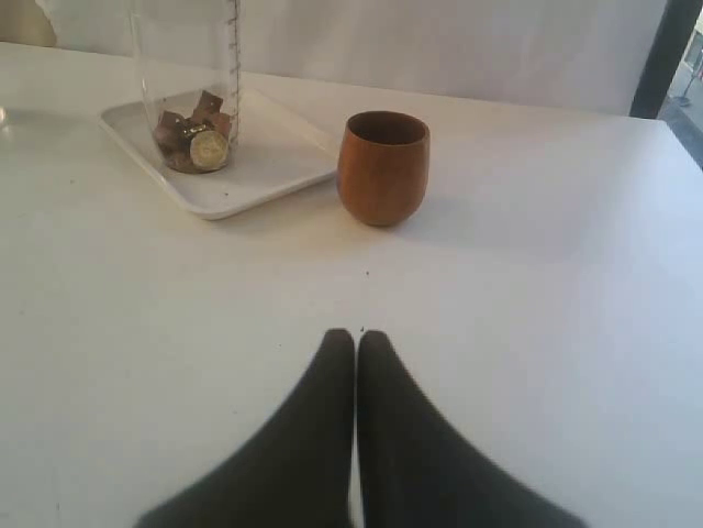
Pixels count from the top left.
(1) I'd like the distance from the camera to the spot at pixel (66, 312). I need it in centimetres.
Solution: About 34.3 centimetres.
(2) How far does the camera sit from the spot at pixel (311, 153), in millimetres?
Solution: About 545 millimetres.
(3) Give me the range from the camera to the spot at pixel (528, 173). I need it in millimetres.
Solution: About 544 millimetres.
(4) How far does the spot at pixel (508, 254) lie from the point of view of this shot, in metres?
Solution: About 0.425 metres.
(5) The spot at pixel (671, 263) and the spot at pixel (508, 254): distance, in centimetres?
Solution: About 13.0 centimetres.
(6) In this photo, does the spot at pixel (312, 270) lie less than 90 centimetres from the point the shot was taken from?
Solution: Yes.
